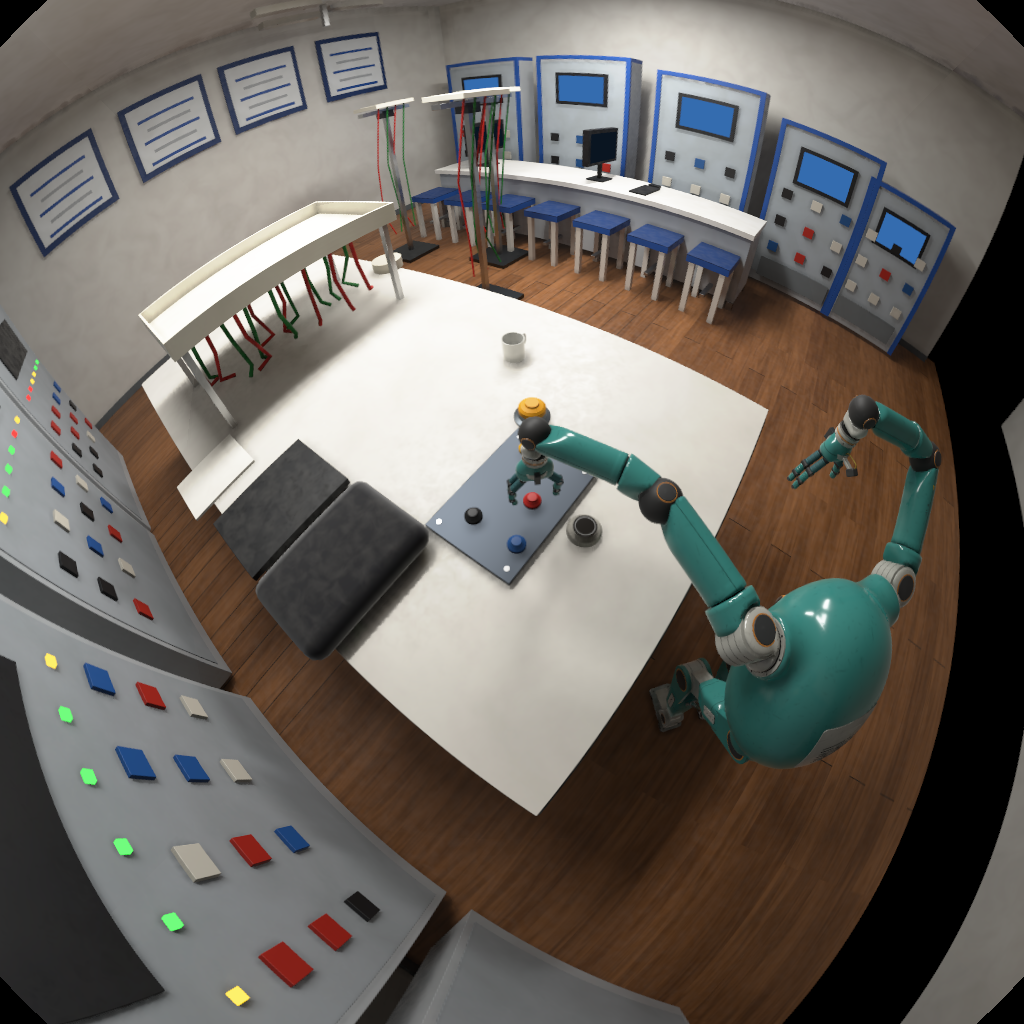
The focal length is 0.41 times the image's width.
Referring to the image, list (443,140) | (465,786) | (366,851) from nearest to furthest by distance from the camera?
(366,851)
(465,786)
(443,140)

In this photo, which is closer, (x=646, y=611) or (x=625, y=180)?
(x=646, y=611)

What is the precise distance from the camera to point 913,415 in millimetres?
2420

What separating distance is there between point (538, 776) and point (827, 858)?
1.758 meters

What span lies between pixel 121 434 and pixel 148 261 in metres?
1.808

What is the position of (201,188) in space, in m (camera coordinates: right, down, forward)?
(-3.208, -3.342, 2.500)

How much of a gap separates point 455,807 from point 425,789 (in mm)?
146

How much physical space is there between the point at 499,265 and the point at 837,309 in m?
3.435

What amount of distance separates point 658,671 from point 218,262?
2854 millimetres

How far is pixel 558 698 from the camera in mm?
914

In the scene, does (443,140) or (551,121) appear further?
(443,140)

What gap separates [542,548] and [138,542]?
232.4 centimetres

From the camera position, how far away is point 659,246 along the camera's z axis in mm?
2688

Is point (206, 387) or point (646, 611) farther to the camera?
point (206, 387)

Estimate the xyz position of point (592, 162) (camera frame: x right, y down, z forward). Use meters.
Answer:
(0.724, -3.142, 2.773)

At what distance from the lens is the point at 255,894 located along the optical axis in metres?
0.531

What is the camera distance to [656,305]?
308.7 cm

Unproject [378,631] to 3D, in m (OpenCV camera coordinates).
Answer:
(-0.348, 0.311, 1.018)

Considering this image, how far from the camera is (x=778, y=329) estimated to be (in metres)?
2.952

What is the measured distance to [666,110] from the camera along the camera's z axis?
8.079 ft

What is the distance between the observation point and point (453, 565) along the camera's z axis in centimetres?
110.8

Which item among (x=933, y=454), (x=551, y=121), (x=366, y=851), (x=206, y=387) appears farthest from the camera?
(x=551, y=121)

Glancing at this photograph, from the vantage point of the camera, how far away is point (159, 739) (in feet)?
2.467
